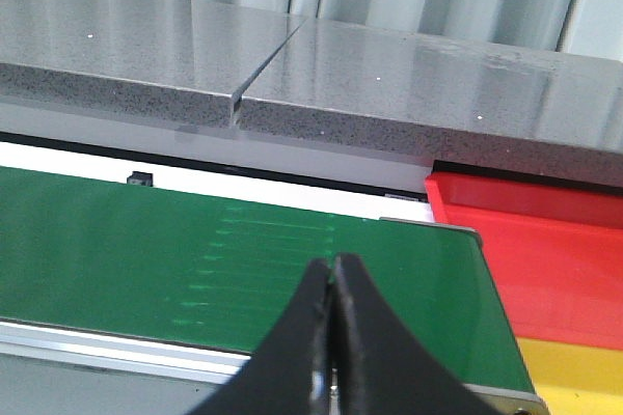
- Fingertips: closer than 0.099 m to the green conveyor belt?
a: Yes b: No
- b: No
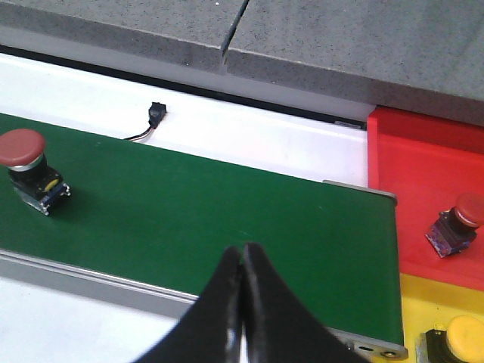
- Fingertips: closer than 0.1 m to the red button at (23, 145)?
a: Yes b: No
- b: No
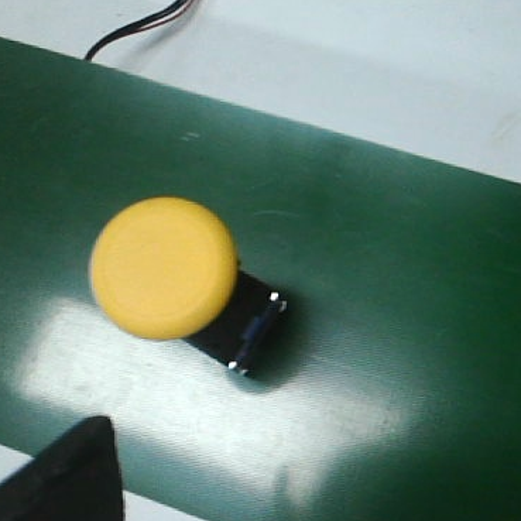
- Fingertips: closer than 0.041 m to the yellow button?
a: No b: Yes
- a: No
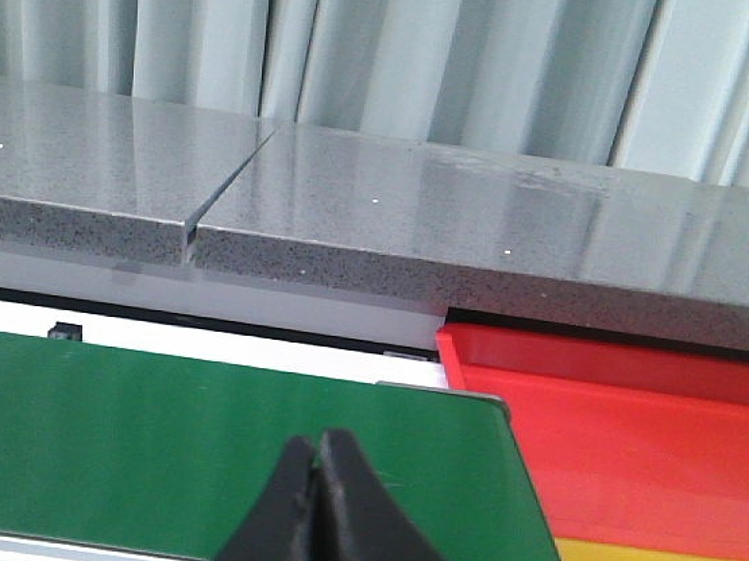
- Fingertips: closer than 0.1 m to the green conveyor belt?
a: No b: Yes
- a: No
